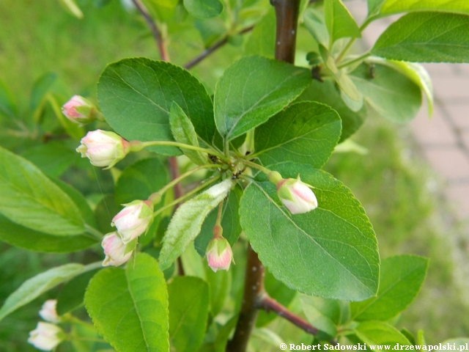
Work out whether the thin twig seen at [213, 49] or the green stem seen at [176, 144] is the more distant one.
The thin twig is more distant.

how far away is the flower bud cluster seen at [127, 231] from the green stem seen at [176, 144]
Around 3.0 cm.

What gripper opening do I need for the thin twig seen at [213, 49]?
Probably around 0.3 cm.

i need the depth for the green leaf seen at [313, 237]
Depth: 20.6 cm.

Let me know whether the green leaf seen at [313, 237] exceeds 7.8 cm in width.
no

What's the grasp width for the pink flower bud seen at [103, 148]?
Approximately 1.1 cm.

